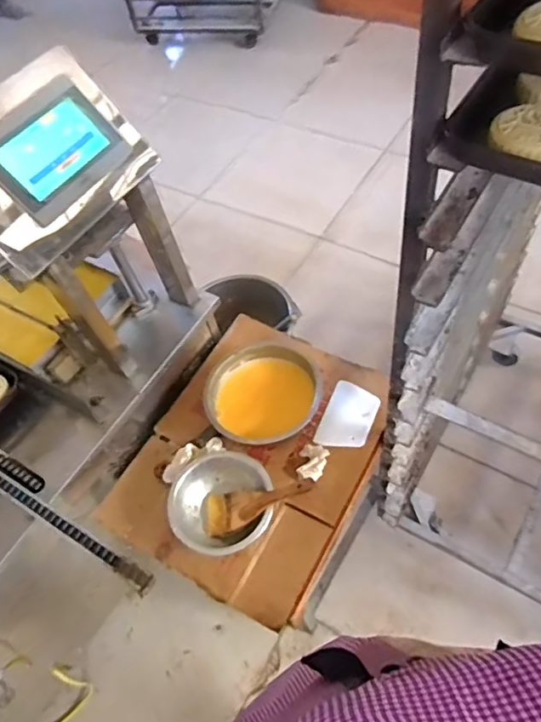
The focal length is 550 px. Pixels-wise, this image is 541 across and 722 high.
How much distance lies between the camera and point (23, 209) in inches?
31.80

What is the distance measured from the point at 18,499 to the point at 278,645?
0.797 m

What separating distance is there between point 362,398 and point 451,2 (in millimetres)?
792

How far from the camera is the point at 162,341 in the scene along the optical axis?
1.221 metres

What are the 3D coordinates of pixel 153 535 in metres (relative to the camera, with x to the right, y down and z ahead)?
(-0.219, 0.328, 1.042)

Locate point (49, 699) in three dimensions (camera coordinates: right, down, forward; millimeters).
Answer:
(-559, 856, 1415)

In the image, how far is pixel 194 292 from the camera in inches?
44.94

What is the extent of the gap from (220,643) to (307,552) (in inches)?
22.08

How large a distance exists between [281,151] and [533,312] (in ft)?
4.456

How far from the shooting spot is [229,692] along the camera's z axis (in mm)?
1362

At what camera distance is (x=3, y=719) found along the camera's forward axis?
1.313m

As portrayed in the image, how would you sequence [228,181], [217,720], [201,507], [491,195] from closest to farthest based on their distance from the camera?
[491,195]
[201,507]
[217,720]
[228,181]

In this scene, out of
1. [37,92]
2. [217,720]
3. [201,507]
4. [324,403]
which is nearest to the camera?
[37,92]

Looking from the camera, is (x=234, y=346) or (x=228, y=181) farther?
(x=228, y=181)

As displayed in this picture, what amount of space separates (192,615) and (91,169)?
1110mm

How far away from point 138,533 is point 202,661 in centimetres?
56.4

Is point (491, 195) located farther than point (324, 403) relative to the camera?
No

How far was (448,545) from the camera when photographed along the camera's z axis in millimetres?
1356

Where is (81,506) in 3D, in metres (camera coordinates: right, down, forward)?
(-0.387, 0.296, 1.136)

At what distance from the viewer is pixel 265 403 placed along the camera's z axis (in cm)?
107.2

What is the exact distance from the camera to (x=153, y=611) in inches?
56.37

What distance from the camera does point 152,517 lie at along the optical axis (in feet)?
3.462

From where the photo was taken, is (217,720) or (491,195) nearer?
(491,195)
